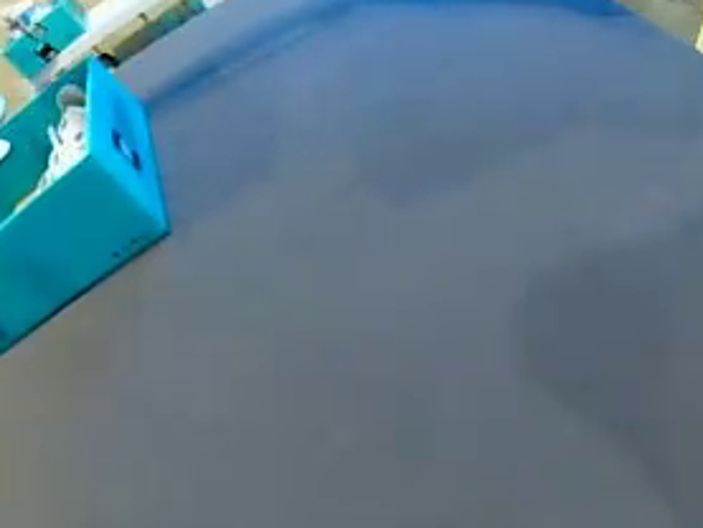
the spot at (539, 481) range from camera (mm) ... 302
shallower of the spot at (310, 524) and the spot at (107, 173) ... spot at (310, 524)
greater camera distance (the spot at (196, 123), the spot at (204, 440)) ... spot at (196, 123)
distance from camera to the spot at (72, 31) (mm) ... 1643
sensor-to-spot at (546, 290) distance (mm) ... 382
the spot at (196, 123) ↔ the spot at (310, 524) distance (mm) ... 572
